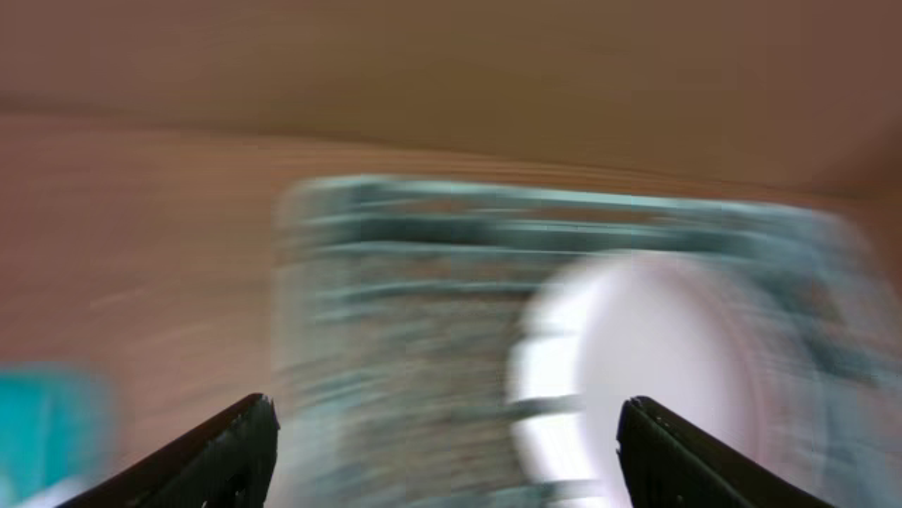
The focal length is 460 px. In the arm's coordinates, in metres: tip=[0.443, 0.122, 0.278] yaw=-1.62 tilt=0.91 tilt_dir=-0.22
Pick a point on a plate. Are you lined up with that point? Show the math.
Plate: pixel (663, 369)
Spot straight below the gripper: (365, 463)
Offset right in the image ≈ 0.259 m
Offset up in the image ≈ 0.082 m
Image right, in the arm's axes = (cos(yaw), sin(yaw)) = (cos(-1.62), sin(-1.62)) = (-0.049, -0.999)
Image up, in the arm's axes = (-sin(yaw), cos(yaw)) = (0.999, -0.049)
Move = offset right * image right + offset up * image up = 0.259 * (-0.049, -0.999) + 0.082 * (0.999, -0.049) = (0.069, -0.263) m
New position = tip + move = (0.443, 0.122) + (0.069, -0.263) = (0.512, -0.141) m
Distance to move = sqrt(0.069^2 + (-0.263)^2) = 0.272 m
Lined up (within 0.02 m)? 0.272 >= 0.02, so no
